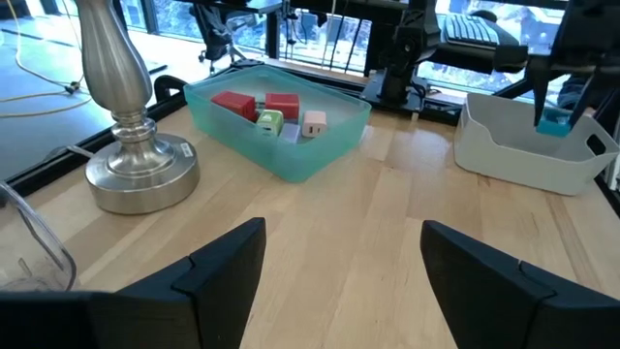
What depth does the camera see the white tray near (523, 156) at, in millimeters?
443 millimeters
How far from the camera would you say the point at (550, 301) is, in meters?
0.056 meters
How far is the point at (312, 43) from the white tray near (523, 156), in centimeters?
262.4 centimeters
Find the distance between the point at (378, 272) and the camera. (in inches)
12.8 inches
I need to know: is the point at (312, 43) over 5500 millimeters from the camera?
nope
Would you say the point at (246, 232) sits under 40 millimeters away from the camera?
nope
